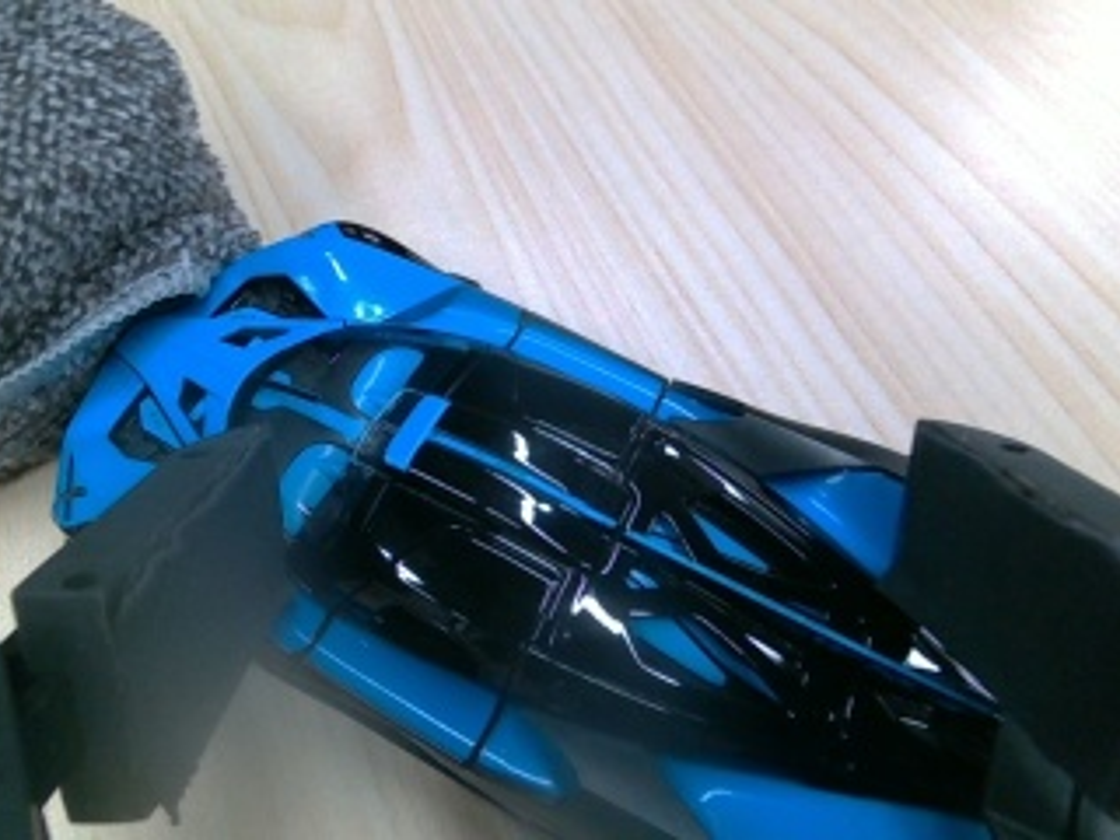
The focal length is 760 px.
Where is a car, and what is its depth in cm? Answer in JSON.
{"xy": [586, 607], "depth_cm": 8.6}
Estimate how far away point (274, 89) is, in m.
0.183
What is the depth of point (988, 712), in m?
0.074
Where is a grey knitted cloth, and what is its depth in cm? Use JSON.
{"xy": [8, 208], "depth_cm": 10.9}
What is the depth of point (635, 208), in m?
0.163
